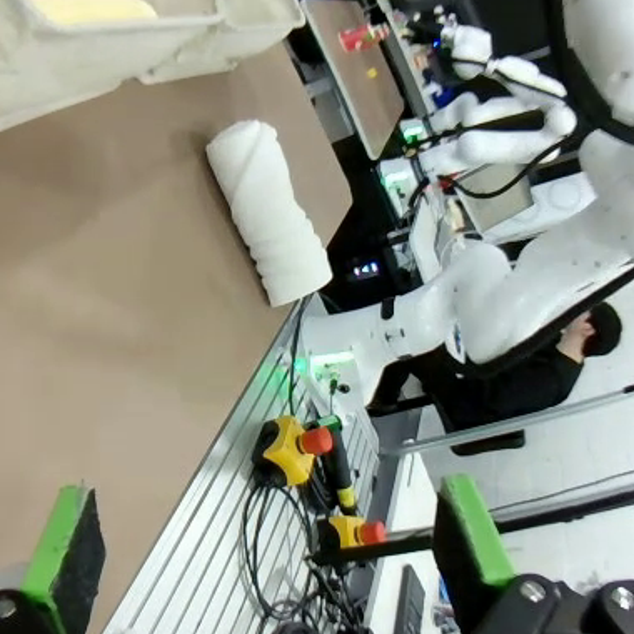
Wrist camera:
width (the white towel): 0.073 m
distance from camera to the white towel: 0.657 m
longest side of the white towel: 0.207 m
